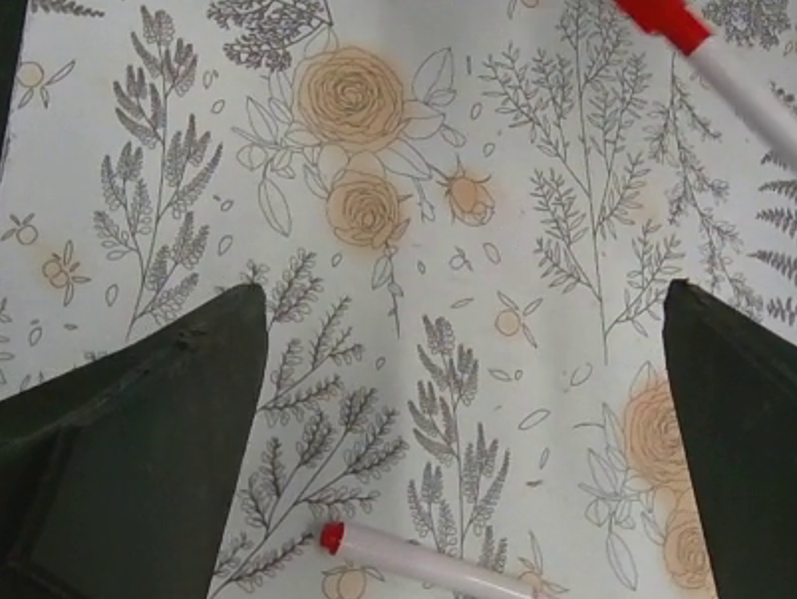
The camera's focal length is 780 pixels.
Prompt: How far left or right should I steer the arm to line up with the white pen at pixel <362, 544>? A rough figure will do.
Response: 0.03 meters to the left

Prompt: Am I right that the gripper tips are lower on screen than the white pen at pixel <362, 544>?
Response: no

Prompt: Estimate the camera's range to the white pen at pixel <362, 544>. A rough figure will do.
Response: around 0.24 meters

